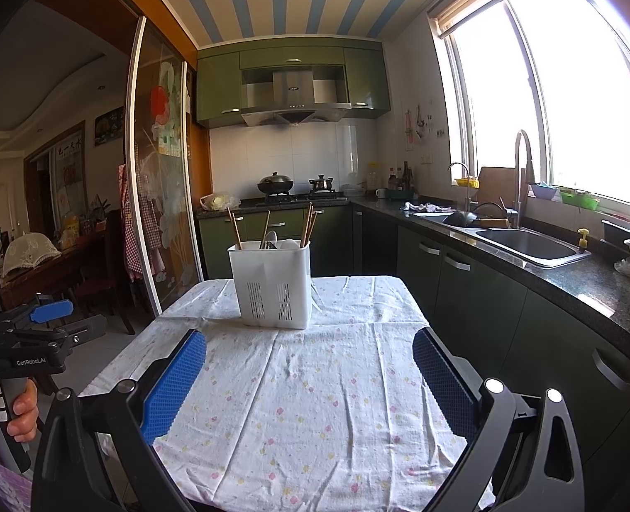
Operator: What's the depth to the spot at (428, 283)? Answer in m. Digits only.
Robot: 0.94
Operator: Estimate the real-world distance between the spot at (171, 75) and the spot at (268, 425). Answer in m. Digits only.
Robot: 2.09
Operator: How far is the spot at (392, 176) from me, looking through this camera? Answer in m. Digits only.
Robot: 2.05
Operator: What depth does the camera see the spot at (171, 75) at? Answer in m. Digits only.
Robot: 1.29
